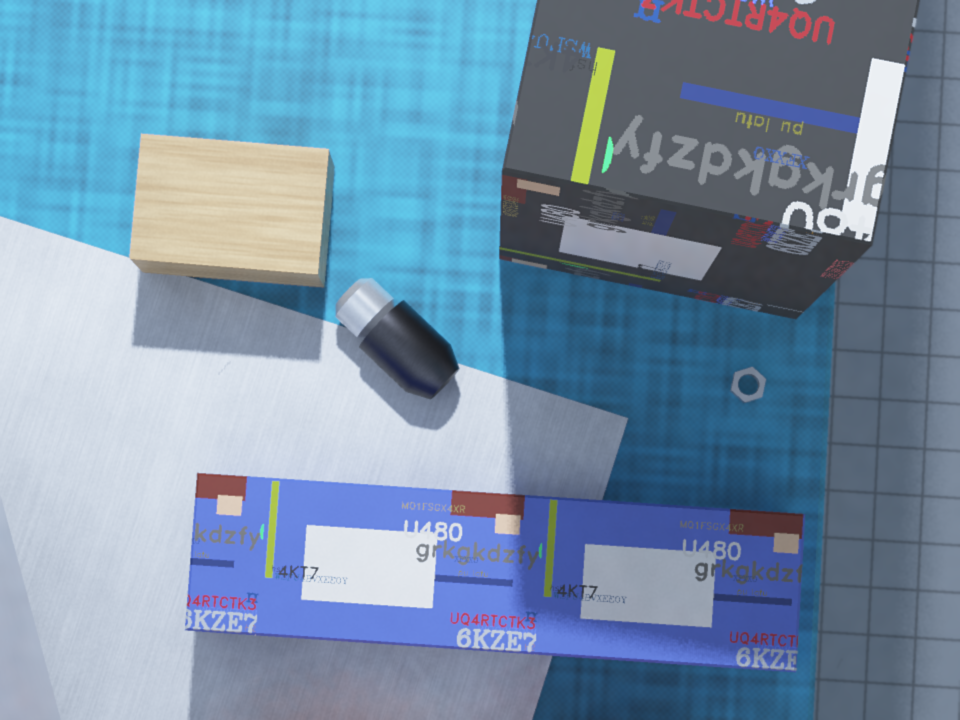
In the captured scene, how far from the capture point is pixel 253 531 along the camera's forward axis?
83.9 cm

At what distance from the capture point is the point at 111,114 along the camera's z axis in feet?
2.92

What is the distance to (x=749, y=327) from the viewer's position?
0.88m

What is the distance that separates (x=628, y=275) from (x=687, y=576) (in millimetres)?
93

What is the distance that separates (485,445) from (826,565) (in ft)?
2.88

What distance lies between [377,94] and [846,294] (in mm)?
890

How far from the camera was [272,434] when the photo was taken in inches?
34.64

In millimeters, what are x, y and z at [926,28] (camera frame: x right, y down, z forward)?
(273, -203, 1757)

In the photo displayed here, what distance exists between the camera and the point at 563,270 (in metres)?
0.88

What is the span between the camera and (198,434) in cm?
88.0

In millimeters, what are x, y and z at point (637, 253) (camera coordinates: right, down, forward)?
(44, -30, 809)

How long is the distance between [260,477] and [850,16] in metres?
0.23

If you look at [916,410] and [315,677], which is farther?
[916,410]

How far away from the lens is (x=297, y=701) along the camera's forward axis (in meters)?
0.87

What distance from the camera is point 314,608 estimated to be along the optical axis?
837mm
